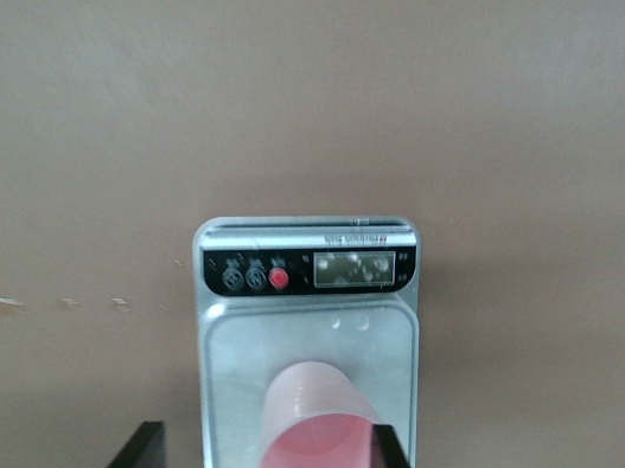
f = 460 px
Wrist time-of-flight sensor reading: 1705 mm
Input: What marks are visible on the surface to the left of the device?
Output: A few clear droplets
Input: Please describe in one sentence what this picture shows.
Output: A pink cup is on a silver digital scale that rests on a plain brownish surface with a few water droplets, and dark gripper tips are visible at the bottom edge.
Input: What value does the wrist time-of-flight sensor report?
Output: 1705 mm
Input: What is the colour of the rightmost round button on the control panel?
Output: Red
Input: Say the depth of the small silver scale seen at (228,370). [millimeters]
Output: 299 millimetres
